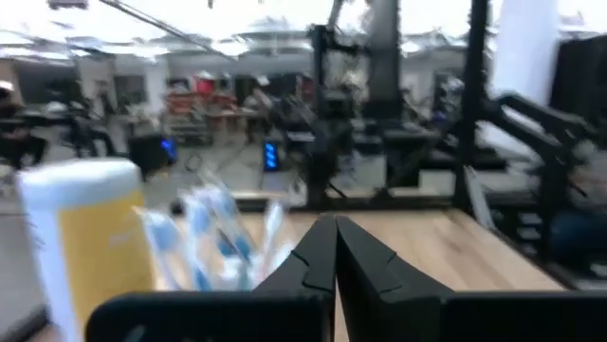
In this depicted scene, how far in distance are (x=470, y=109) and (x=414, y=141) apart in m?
0.369

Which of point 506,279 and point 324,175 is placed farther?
point 324,175

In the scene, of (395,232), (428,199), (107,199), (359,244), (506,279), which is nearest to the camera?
(359,244)

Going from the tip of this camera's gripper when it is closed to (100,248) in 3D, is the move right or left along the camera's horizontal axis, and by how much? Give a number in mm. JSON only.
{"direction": "left", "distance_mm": 227}

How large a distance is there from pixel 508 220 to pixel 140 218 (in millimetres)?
849

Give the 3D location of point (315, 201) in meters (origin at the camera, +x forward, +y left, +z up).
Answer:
(0.787, -0.023, -0.071)

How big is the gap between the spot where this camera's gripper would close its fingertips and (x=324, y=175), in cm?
65.9

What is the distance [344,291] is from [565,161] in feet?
3.097

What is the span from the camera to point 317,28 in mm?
1147

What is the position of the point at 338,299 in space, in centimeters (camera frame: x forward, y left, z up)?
(43.4, -4.5, -17.8)

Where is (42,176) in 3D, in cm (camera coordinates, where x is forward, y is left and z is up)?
(30.1, 26.2, -0.2)

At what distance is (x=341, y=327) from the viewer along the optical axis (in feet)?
1.313

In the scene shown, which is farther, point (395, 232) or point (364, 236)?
point (395, 232)

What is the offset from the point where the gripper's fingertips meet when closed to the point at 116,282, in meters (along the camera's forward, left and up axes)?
(0.228, 0.221, -0.101)

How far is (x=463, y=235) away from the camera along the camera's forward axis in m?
0.639

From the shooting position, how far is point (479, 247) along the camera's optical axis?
0.590 meters

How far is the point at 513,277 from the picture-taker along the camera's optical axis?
49.1 centimetres

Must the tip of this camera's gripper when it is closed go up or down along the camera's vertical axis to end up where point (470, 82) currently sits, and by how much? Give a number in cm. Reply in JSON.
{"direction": "up", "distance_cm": 22.6}

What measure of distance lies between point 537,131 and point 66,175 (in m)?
0.986

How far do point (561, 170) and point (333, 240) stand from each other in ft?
3.123

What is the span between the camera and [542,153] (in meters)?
0.791

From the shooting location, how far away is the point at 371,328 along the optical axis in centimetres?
6.6

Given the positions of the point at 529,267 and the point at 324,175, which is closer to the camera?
the point at 529,267

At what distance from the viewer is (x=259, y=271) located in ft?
1.174

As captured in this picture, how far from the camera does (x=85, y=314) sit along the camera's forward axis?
1.091 feet

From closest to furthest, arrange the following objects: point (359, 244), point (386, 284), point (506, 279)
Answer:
point (386, 284)
point (359, 244)
point (506, 279)

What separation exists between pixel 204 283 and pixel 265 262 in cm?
8.1
